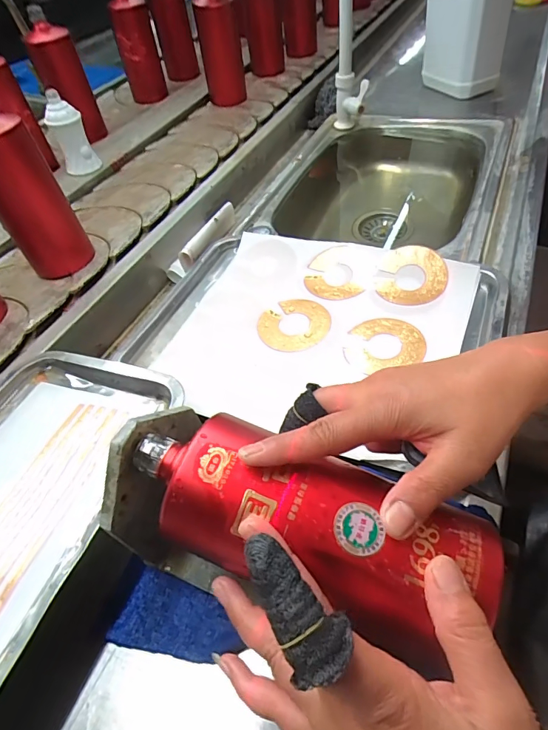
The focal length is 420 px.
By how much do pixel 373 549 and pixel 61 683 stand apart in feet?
0.817

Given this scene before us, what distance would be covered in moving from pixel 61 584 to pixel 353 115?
897 mm

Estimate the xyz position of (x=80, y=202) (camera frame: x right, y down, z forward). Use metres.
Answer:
(-0.321, -0.270, 0.715)

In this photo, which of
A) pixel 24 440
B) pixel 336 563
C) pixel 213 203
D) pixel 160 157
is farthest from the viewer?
pixel 160 157

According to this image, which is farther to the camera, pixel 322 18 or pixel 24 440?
pixel 322 18

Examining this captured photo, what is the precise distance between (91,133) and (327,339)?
794 millimetres

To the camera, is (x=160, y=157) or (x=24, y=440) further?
(x=160, y=157)

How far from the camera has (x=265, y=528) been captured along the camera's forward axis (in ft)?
0.682

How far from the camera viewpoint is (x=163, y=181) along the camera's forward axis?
0.735 meters

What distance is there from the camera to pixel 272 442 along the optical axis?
0.732 ft

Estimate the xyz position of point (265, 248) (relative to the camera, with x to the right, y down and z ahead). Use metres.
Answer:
(-0.011, -0.161, 0.584)

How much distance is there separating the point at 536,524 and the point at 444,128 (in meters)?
0.732

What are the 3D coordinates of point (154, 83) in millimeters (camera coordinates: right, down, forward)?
(-279, -661, 997)

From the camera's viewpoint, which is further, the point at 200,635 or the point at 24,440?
the point at 24,440

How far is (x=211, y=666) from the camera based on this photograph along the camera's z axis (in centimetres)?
28.8

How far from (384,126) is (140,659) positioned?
36.99 inches

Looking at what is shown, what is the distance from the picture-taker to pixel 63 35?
805mm

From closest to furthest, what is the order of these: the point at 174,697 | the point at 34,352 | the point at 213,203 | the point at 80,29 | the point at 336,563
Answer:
the point at 336,563
the point at 174,697
the point at 34,352
the point at 213,203
the point at 80,29

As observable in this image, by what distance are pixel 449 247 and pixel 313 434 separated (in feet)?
1.361

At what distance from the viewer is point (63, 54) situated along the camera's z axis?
814 millimetres

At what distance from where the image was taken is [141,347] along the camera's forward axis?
49.7cm

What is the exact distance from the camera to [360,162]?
0.876m

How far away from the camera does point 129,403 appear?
39.1 centimetres
